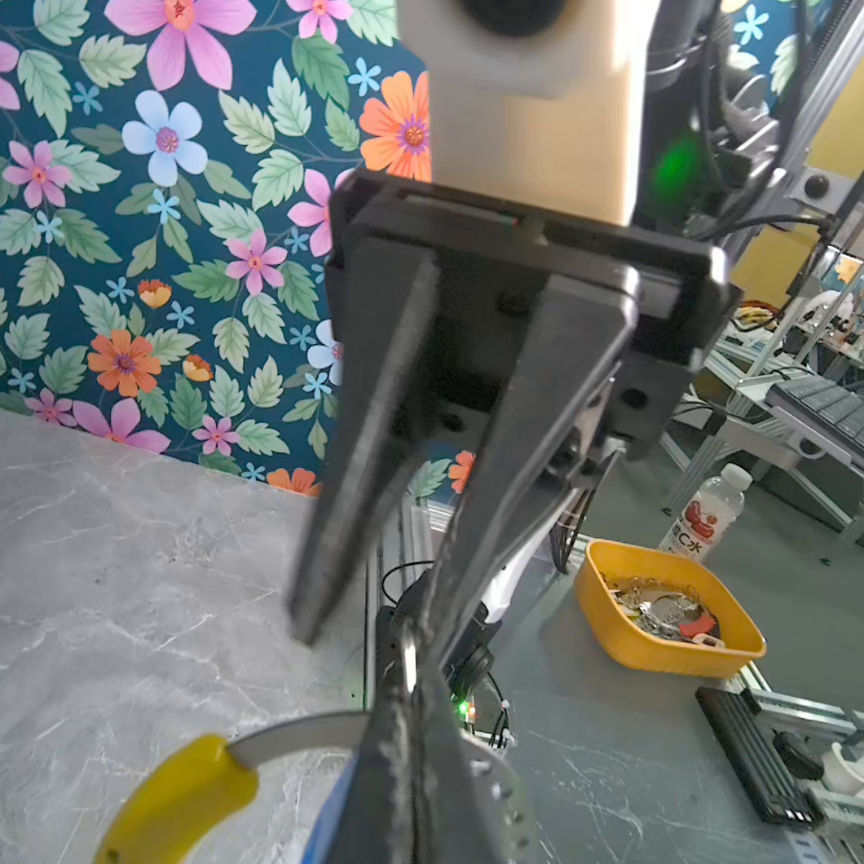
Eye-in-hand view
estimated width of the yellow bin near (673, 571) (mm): 261
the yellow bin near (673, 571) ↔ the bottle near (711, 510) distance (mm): 117
